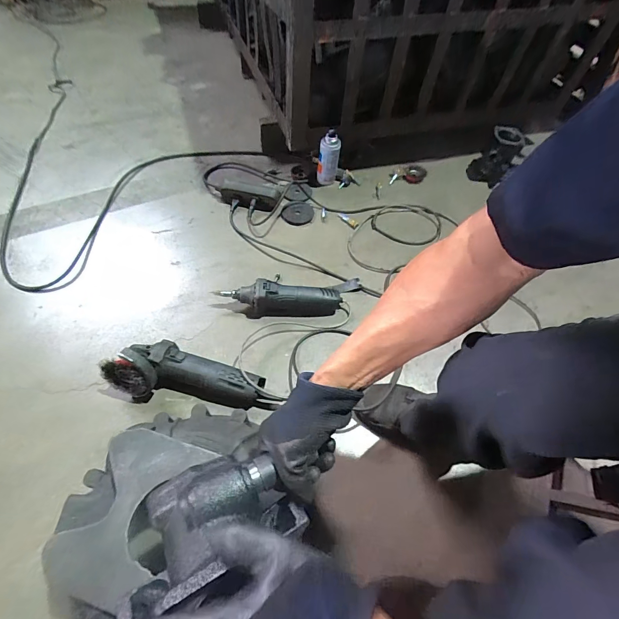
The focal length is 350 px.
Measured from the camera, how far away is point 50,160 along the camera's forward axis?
1.08 meters

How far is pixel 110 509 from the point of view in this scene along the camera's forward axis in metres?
0.42

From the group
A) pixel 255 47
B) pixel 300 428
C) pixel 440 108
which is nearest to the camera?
pixel 300 428

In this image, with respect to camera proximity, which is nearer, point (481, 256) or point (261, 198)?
point (481, 256)

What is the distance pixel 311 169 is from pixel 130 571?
1061 mm

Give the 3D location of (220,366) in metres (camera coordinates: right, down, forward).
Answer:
(-0.174, 0.112, 0.680)

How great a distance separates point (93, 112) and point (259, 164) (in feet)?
2.40

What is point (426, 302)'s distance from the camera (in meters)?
0.32

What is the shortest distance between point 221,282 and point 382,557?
64.9 centimetres

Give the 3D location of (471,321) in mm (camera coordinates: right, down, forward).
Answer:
(155, 12, 332)

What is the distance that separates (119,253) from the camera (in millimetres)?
878

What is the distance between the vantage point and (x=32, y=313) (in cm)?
77.6

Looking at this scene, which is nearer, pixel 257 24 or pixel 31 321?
pixel 31 321

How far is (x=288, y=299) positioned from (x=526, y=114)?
1123mm

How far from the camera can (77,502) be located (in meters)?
0.45

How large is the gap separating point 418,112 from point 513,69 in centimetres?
28.7

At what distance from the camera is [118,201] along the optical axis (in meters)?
1.00

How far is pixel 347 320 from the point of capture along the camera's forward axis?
31.80 inches

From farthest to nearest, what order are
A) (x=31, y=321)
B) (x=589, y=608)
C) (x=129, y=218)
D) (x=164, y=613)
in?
(x=129, y=218) > (x=31, y=321) > (x=164, y=613) > (x=589, y=608)

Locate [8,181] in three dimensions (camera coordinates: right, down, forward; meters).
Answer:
(-0.857, -0.364, 0.980)

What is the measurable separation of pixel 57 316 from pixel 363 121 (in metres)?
0.98

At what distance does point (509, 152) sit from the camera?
108.7 centimetres

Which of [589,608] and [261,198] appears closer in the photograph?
[589,608]
